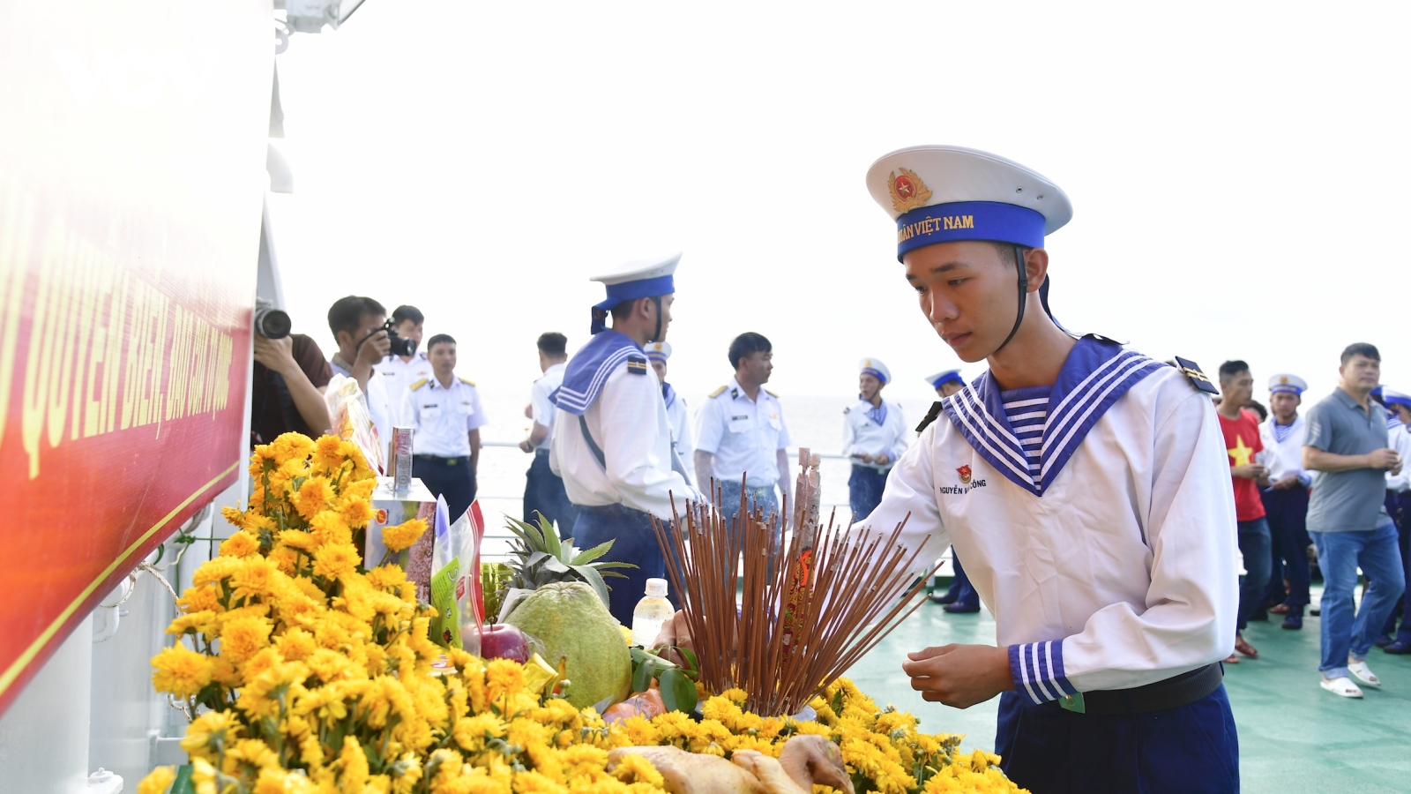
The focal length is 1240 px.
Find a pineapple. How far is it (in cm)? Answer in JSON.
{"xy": [556, 559], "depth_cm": 172.6}
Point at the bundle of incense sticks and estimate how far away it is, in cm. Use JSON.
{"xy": [785, 595], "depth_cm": 150.6}
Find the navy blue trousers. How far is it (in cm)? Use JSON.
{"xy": [1119, 747], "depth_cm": 161.6}
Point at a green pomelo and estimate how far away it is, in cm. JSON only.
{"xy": [578, 639], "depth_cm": 147.6}
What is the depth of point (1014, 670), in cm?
152.9
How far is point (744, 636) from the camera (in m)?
1.496
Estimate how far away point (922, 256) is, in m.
1.661
